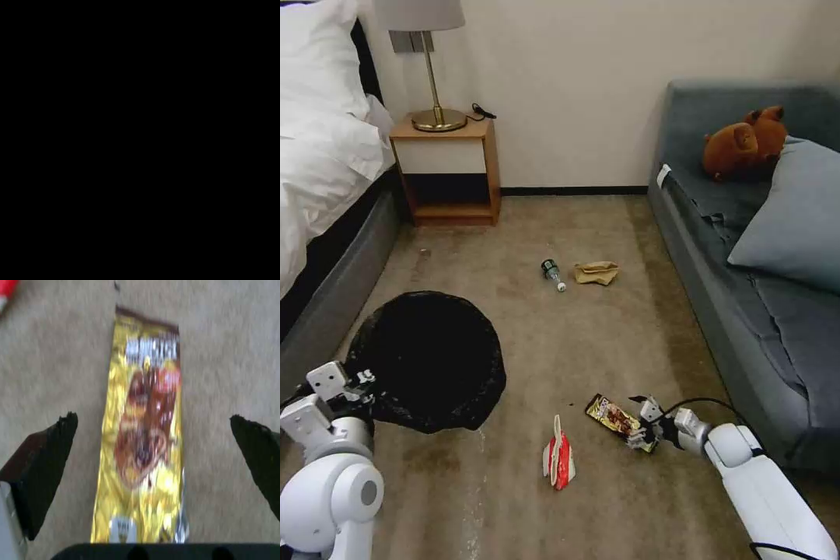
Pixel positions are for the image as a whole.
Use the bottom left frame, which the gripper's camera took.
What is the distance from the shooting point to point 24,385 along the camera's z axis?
0.528 feet

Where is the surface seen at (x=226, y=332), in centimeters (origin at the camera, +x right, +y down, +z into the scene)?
(10.7, -8.1, 23.3)

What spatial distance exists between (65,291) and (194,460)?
0.19 meters

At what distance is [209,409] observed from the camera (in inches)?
7.39

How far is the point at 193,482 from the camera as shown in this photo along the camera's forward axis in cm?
15.9

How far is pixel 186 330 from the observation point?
0.22 meters

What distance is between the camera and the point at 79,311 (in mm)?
200

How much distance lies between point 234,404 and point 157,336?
0.10 meters

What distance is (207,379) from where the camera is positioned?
20.1 centimetres

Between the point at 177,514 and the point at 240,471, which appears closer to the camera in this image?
the point at 177,514

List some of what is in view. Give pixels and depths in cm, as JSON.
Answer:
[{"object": "wrapper", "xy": [145, 435], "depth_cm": 15.1}]

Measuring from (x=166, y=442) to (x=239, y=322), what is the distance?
179 mm

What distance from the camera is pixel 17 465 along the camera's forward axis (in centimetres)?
7.2

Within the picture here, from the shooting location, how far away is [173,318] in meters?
0.22

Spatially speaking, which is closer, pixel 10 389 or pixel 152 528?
pixel 152 528

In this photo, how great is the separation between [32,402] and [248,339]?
0.25 meters

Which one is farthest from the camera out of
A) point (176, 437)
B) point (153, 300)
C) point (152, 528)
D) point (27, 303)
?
point (153, 300)

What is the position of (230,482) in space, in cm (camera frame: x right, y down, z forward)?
(8.0, 4.1, 16.5)
